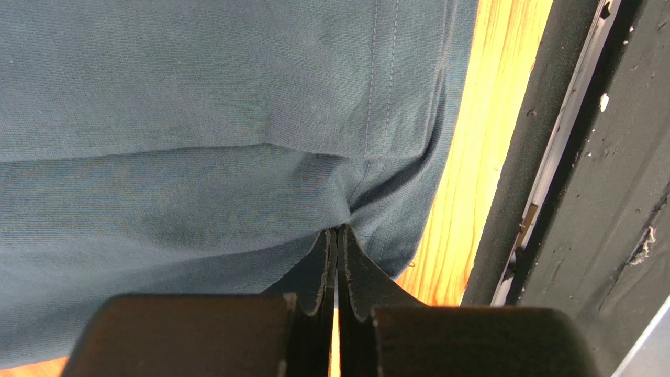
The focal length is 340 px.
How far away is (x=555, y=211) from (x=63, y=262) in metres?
0.23

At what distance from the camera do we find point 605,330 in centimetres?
23.8

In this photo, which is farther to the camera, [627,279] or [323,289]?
[627,279]

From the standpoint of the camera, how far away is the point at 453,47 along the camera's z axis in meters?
0.12

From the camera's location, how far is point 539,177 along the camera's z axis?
7.18 inches

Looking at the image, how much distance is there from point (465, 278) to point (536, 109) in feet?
0.31

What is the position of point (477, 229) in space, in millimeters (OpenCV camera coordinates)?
(70, 19, 172)

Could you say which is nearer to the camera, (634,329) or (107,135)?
(107,135)

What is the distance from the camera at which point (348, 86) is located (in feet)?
0.37

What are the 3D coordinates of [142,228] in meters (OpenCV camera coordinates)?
(-0.075, 0.014, 0.128)

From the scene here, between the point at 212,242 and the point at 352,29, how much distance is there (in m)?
0.10

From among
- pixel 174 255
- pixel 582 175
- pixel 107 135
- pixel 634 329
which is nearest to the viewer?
pixel 107 135

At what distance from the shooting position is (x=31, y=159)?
113 mm

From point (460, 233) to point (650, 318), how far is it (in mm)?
188

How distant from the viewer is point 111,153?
116 mm

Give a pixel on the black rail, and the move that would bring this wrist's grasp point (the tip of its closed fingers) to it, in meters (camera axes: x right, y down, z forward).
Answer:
[566,157], offset (0.113, -0.036, 0.018)

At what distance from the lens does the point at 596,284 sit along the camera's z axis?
0.21 m

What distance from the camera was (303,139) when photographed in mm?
120
